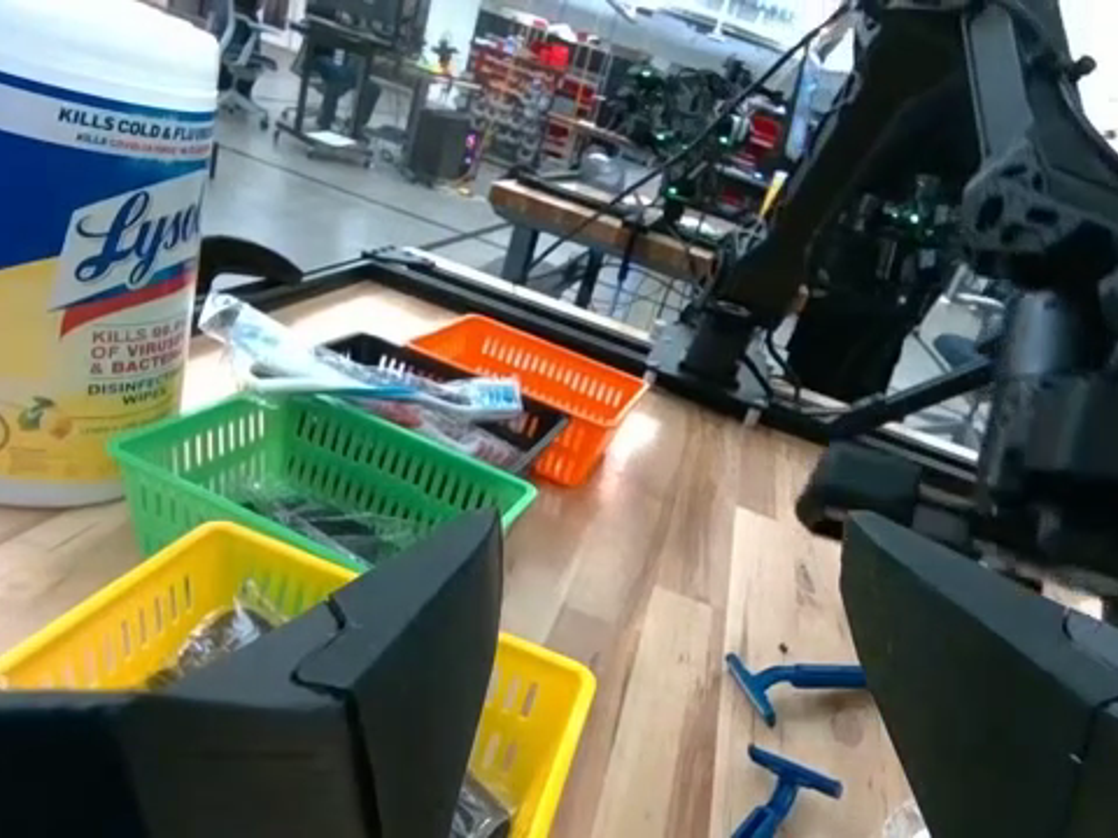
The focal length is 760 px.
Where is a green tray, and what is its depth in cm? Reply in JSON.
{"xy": [308, 443], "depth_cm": 40.5}
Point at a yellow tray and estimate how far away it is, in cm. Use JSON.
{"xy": [110, 641], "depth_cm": 23.6}
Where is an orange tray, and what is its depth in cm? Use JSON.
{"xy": [571, 382], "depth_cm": 60.7}
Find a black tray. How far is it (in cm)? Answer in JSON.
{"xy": [541, 431], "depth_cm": 49.1}
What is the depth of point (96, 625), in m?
0.229
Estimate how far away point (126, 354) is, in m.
0.328
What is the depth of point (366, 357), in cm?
50.1
